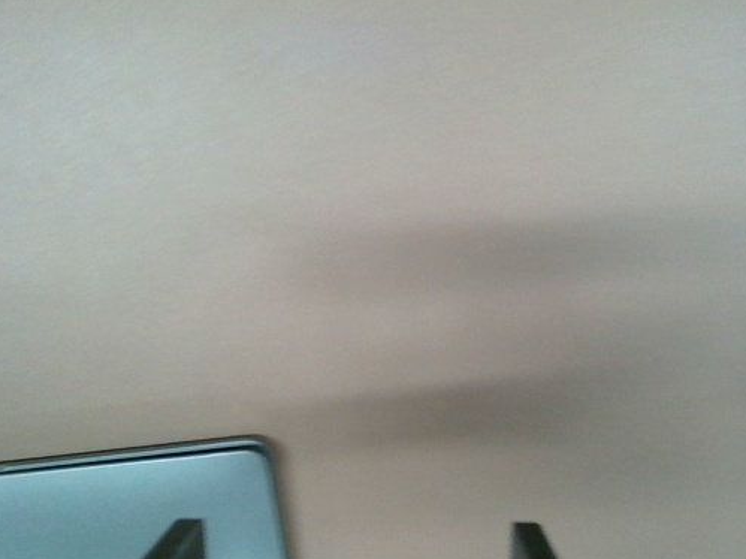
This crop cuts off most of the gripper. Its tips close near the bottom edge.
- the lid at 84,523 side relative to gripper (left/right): left
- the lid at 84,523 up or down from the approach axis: down
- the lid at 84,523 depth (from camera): 28.7 cm
